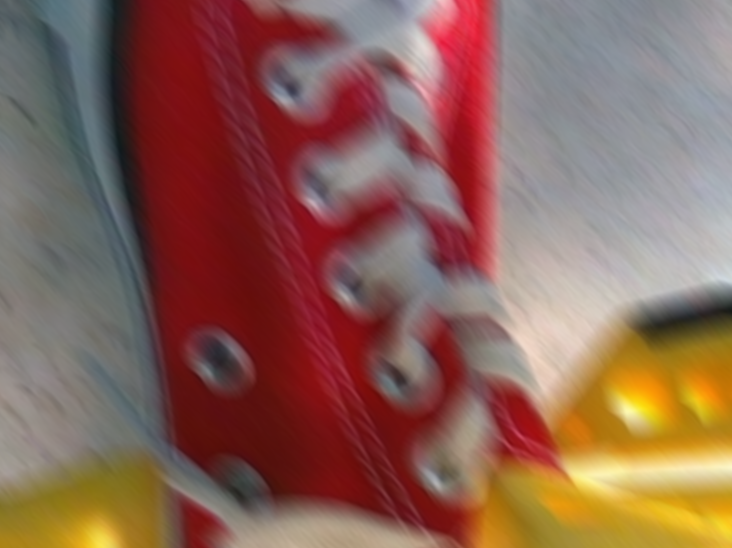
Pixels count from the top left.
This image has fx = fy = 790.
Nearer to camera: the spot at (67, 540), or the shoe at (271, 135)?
the spot at (67, 540)
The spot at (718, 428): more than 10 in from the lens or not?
nope
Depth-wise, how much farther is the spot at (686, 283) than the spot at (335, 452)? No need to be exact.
7 in
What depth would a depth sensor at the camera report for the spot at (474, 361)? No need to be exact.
5 in
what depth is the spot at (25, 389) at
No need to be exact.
5 in
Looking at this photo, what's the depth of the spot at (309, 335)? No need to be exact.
5 in
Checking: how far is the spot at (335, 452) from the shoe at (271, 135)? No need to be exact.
2 in
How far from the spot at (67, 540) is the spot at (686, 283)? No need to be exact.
11 in
